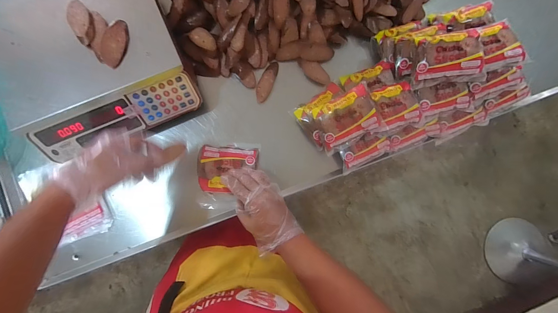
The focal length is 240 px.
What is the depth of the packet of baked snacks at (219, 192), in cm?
57.6
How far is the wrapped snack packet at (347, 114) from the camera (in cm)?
53.9
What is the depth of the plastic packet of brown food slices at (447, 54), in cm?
52.3
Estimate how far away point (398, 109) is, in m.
0.54
